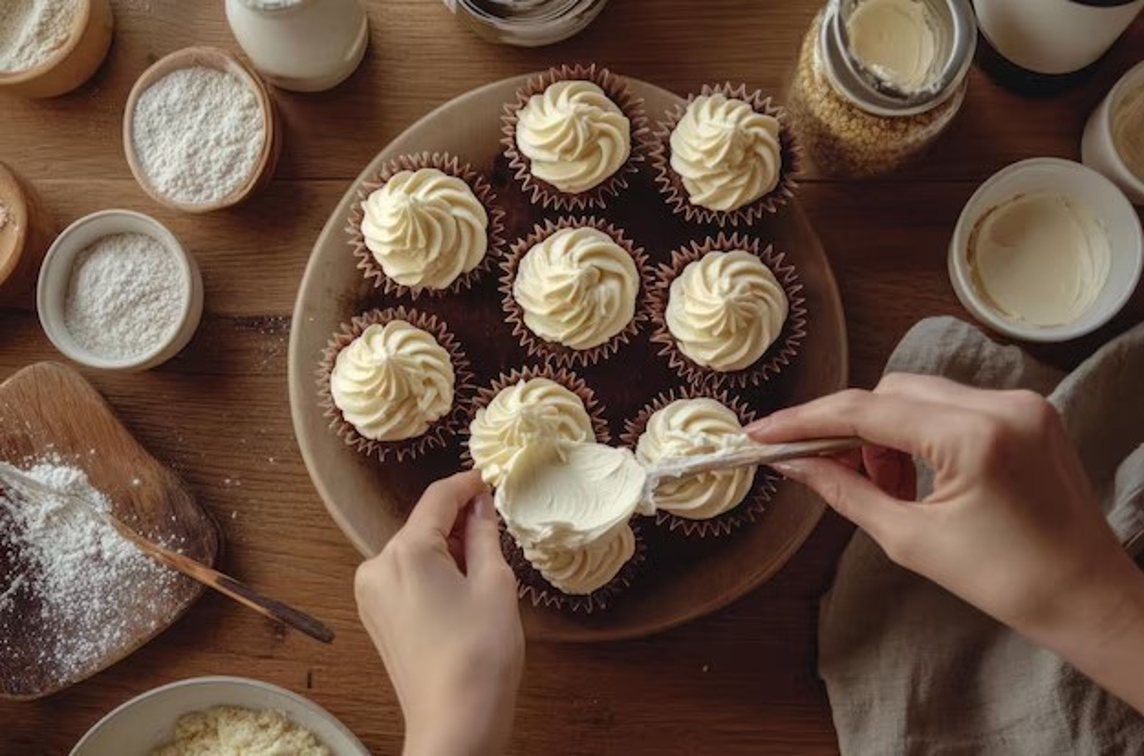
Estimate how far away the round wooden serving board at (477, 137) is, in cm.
63.2
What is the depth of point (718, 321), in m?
0.608
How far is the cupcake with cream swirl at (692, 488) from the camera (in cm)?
59.4
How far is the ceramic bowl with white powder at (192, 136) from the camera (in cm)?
65.4
